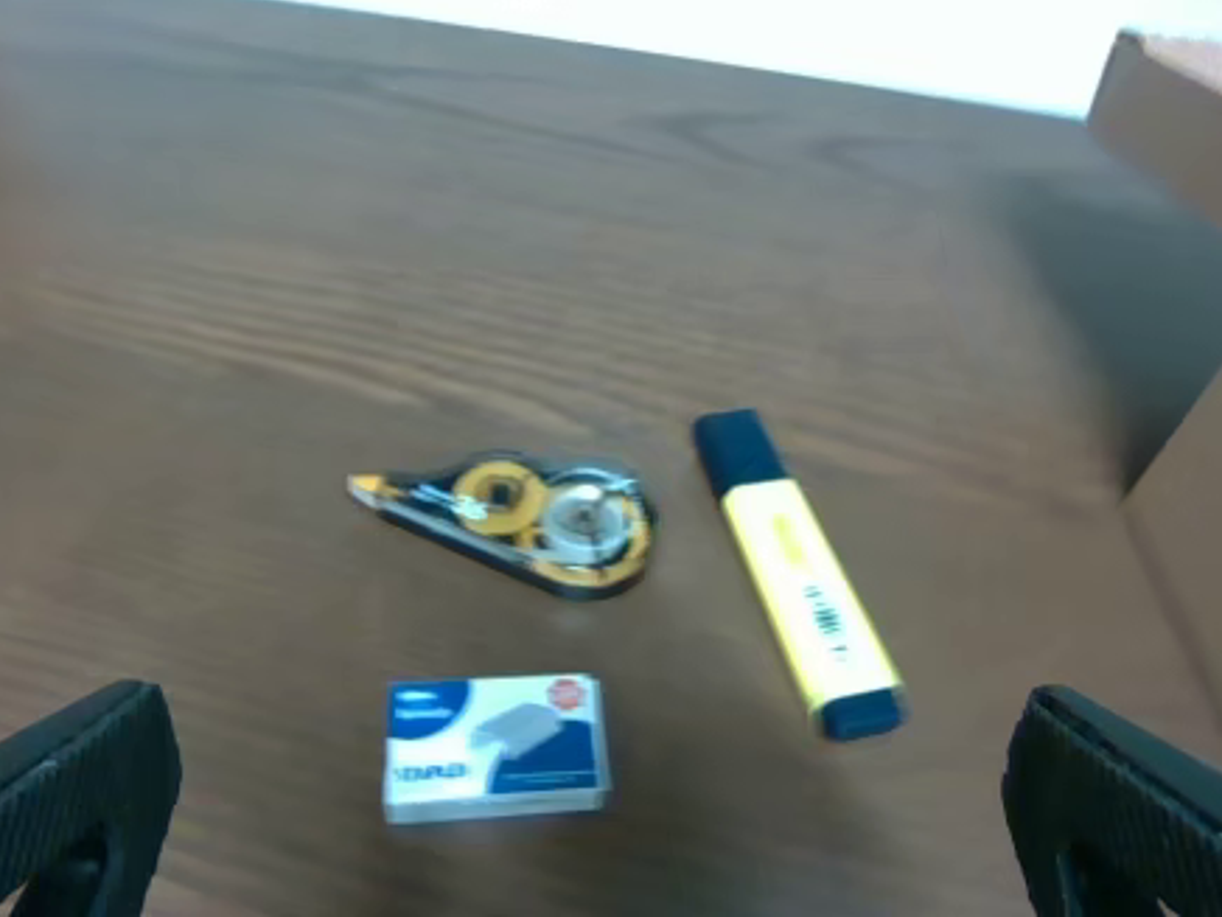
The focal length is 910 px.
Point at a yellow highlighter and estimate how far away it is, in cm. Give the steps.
Location: (842, 666)
Opposite edges: (756, 590), (833, 557)
Span in pixels = sqrt((833 - 756)^2 + (590 - 557)^2) = 84 px
True span: about 2.5 cm
Distance = focal length * true span / span in pixels = 910 * 2.5 / 84 = 27.1 cm
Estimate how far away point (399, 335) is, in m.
0.36
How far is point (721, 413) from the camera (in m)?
0.34
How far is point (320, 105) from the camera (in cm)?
48.9
